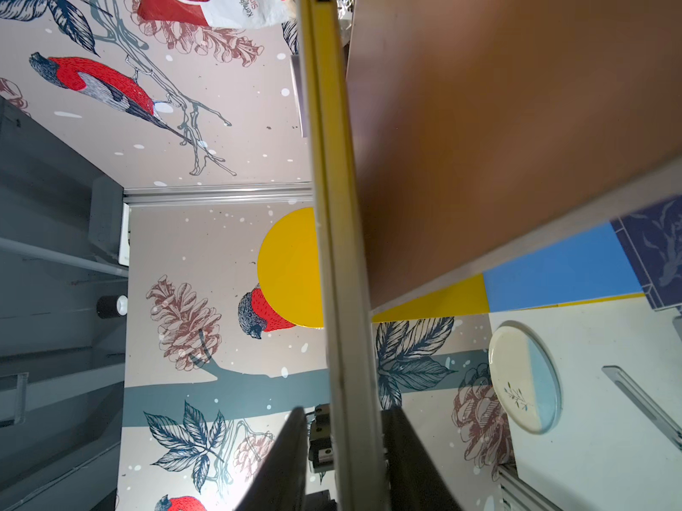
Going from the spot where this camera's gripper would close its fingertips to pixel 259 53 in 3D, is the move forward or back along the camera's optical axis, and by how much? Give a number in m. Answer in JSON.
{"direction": "forward", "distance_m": 0.354}

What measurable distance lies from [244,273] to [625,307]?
769 mm

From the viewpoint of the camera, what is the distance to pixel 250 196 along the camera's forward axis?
0.79 m

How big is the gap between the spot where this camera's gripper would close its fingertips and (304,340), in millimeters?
694

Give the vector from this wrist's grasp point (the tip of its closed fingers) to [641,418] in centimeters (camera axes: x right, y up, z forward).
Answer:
(42.4, -16.7, 30.6)

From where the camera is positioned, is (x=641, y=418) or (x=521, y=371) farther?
(x=521, y=371)

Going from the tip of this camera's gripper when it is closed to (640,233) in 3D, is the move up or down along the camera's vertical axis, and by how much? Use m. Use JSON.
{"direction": "up", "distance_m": 0.067}

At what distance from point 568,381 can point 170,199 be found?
38.32 inches

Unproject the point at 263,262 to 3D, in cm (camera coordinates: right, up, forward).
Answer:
(-12.6, -1.1, 47.3)

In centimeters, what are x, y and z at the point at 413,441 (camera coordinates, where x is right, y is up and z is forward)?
(1.9, -4.5, 7.5)

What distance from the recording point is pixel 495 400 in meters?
0.78

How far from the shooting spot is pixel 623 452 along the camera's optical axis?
0.43m

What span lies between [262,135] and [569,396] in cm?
76.7

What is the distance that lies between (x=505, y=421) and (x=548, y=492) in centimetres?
19.2

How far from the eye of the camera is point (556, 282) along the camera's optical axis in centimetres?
36.1

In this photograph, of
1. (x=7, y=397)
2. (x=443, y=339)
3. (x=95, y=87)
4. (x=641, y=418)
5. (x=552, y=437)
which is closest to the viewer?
(x=641, y=418)

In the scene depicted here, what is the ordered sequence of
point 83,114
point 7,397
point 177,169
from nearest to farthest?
1. point 83,114
2. point 177,169
3. point 7,397

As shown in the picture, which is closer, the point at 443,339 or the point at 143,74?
the point at 143,74

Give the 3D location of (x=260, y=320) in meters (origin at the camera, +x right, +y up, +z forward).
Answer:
(-0.213, -0.161, 0.762)

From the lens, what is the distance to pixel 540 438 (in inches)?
23.54

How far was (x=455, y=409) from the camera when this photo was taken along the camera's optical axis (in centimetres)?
77.0

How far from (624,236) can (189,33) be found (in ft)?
1.87

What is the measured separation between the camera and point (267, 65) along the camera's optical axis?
47.2 cm

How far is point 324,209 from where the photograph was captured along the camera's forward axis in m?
0.07

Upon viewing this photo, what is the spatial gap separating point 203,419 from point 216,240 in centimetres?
41.8

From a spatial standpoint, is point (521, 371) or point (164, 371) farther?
point (164, 371)

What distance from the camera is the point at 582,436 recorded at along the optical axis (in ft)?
1.63
